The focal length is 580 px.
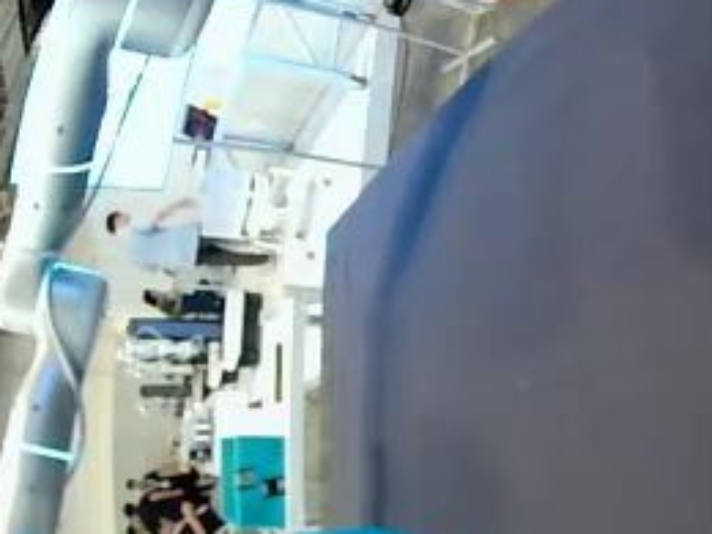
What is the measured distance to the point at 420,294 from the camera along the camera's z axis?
831 mm

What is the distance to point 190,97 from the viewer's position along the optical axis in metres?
4.319

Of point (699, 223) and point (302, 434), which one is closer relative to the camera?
point (699, 223)

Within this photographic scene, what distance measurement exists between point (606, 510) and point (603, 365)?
0.415ft

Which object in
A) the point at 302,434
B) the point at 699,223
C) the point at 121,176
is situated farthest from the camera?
the point at 121,176

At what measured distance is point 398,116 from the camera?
331.8 centimetres

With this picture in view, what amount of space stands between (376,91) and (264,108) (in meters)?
1.397

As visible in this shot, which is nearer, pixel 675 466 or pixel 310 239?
pixel 675 466

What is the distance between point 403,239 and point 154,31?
507 mm

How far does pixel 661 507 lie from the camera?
14.33 inches

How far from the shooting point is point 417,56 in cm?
322.5

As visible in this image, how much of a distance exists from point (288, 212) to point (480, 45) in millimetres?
2157

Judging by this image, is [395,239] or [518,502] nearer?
[518,502]

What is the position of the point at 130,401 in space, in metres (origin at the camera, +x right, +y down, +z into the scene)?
(-3.118, 1.582, 7.317)

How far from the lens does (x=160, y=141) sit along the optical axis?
2152 mm

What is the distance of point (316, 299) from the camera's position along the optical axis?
1866 millimetres

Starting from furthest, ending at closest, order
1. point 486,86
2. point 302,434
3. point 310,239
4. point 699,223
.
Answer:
point 310,239 → point 302,434 → point 486,86 → point 699,223

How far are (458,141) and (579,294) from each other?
36.4 centimetres

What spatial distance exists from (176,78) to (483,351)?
6.386ft

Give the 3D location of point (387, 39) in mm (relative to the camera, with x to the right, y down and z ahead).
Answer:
(121, -1491, 3591)

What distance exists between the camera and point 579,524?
0.446 meters

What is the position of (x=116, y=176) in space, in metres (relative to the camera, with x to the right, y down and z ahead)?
(-0.947, -0.399, 2.139)

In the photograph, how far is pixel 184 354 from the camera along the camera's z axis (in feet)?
18.145
